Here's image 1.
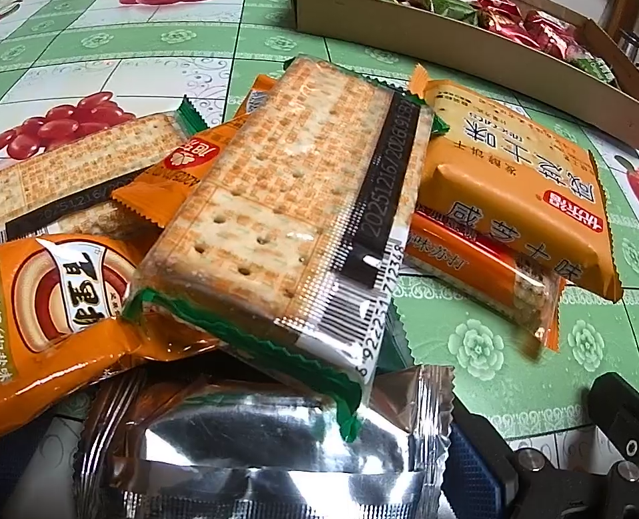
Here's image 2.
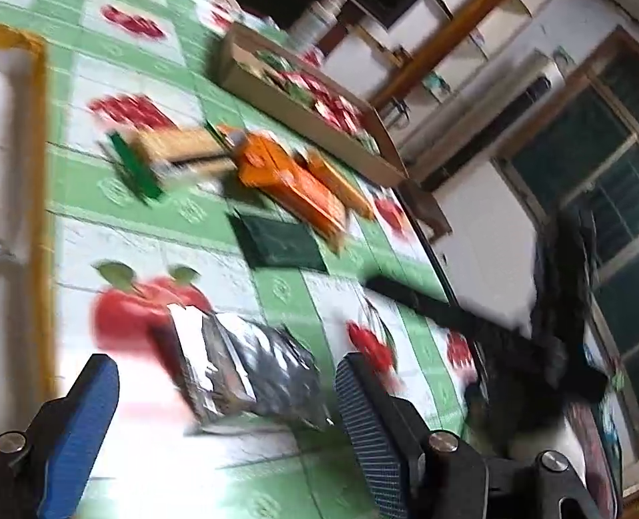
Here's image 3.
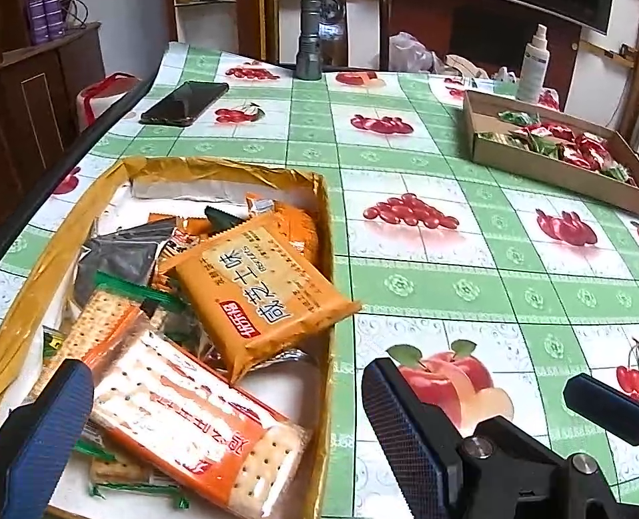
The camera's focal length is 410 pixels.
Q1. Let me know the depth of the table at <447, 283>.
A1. About 325 millimetres

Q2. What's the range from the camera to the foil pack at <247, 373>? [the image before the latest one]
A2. About 215 millimetres

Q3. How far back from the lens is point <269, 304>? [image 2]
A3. About 286 millimetres

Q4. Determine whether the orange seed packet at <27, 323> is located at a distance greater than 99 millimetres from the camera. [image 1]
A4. No

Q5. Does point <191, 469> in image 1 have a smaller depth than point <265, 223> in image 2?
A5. Yes

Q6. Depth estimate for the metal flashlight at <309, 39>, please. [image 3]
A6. About 638 millimetres

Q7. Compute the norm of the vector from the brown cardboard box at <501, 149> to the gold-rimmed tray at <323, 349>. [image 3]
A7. About 378 millimetres

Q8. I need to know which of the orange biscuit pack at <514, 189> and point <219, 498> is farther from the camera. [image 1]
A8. The orange biscuit pack at <514, 189>

